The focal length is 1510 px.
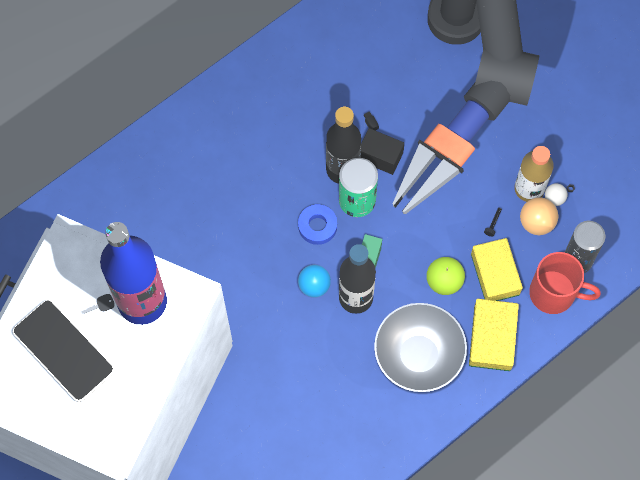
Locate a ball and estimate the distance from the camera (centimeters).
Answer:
[556,194], 264.8 centimeters

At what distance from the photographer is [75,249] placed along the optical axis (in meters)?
2.323

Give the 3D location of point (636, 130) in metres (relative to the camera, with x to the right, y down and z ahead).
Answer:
(0.574, -0.199, 2.732)

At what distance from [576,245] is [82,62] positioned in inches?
62.38

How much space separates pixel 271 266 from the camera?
104.10 inches

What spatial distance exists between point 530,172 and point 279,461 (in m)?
0.651

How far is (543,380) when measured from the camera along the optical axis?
3.391 meters

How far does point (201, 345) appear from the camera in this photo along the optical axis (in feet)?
7.656

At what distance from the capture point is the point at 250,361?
8.482 feet

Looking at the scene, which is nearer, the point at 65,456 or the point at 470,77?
the point at 65,456

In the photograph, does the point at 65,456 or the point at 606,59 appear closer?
the point at 65,456

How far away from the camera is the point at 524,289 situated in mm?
2629

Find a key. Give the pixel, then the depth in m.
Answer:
(102, 304), 2.290 m

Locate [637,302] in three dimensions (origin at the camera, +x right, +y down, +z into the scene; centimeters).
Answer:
(72.8, 14.3, 345.3)

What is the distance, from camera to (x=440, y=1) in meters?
2.783

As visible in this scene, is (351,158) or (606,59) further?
(606,59)

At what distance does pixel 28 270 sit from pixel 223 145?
540 millimetres

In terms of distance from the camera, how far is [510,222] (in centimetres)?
267.1

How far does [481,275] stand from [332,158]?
32.7 centimetres
